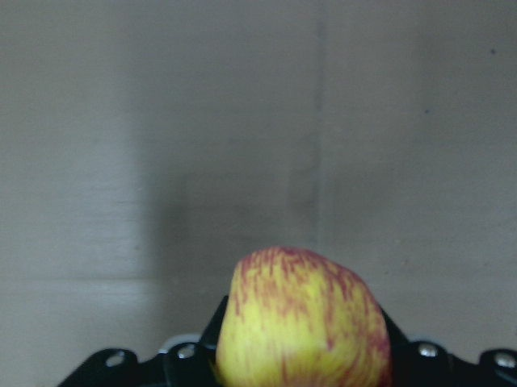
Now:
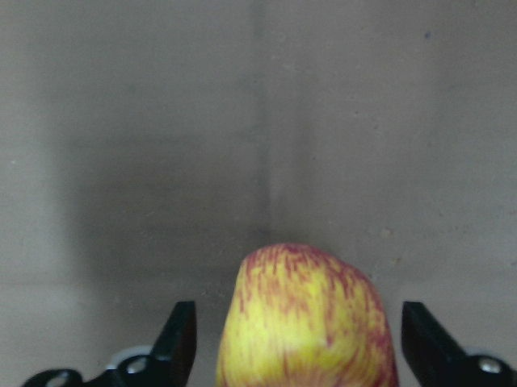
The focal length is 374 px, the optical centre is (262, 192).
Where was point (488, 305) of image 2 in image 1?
[471, 298]
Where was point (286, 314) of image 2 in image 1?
moved
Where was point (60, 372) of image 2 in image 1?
on the gripper
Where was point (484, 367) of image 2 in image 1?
on the gripper
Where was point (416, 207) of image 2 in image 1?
[415, 223]
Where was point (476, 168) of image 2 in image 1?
[458, 194]
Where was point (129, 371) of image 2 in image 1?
on the gripper
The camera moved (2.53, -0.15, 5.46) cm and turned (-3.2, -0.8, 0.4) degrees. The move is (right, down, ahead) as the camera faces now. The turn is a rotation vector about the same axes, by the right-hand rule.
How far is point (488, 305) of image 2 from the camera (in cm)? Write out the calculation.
Match in image 1: (471, 298)
Lens distortion: small
Without the rotation = (471, 298) rotated by (3.2, 0.8, -0.4) degrees = (476, 275)
Disparity in y = 275 - 305 = -30 px
Pixels from centre = 275 - 192 = 83 px
Depth = (focal length × move down - pixels from centre × move ahead) / disparity = (374 × (-0.15) - 83 × 5.46) / (-30) = (-56.1 - 453.18) / (-30) = -509.28 / (-30) = 17.0 cm
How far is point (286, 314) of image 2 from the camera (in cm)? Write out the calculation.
Match in image 1: it moved, so can't triangulate
Depth ≈ 11.1 cm
